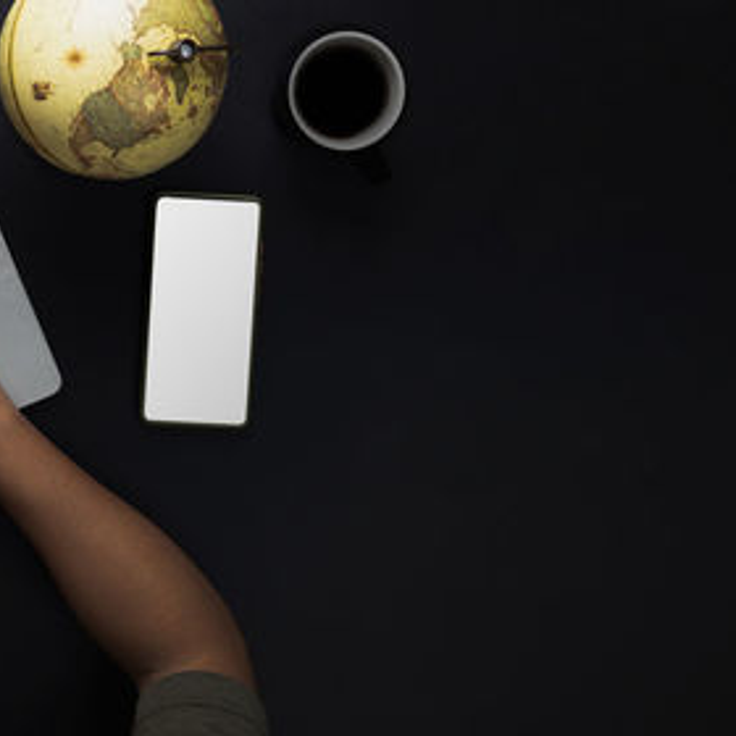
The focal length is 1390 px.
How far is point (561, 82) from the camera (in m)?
0.97
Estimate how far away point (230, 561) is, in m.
0.98
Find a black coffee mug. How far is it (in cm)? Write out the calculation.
Location: (348, 95)
Edges: (327, 35), (374, 180)
Apparent span = √((374 - 327)² + (180 - 35)²) = 152 px
Real span ≈ 10.0 cm
Depth = focal length · real span / apparent span = 1390 · 10.0 / 152 = 91.4 cm
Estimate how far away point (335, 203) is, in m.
0.97
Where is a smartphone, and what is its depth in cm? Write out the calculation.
Location: (201, 308)
Edges: (193, 421), (208, 195)
Apparent span = √((208 - 193)² + (421 - 195)²) = 226 px
Real span ≈ 15.4 cm
Depth = focal length · real span / apparent span = 1390 · 15.4 / 226 = 94.7 cm
